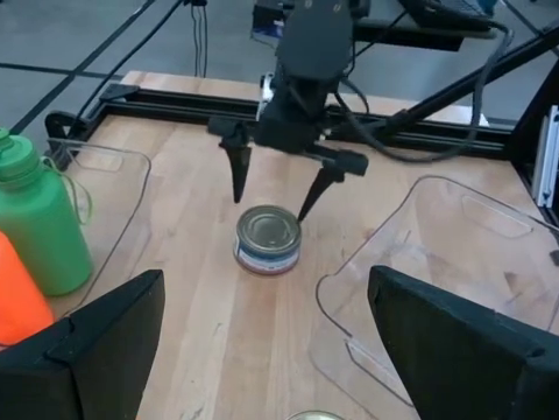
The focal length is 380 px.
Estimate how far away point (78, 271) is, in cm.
42.3
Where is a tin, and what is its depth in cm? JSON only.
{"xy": [269, 231], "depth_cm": 45.2}
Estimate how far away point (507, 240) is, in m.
0.508
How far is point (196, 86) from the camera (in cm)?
76.3
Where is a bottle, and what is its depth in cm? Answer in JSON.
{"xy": [29, 208], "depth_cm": 33.7}
